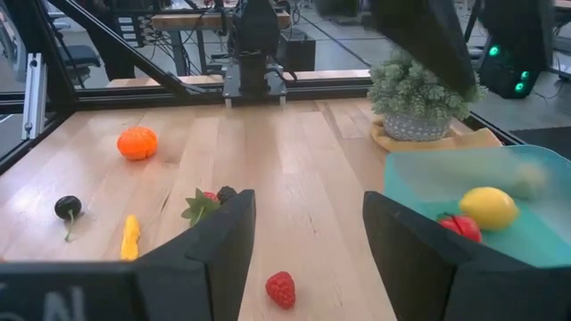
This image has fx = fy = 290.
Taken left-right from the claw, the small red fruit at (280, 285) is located 14 mm to the left.
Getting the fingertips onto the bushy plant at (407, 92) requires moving 148 mm to the right, 6 mm up and 285 mm forward.
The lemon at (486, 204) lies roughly 269 mm from the fingertips.
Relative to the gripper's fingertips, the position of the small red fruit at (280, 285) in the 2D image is lower.
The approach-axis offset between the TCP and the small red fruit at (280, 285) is 85 mm.
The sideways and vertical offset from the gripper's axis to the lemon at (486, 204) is 195 mm to the right and 90 mm down.
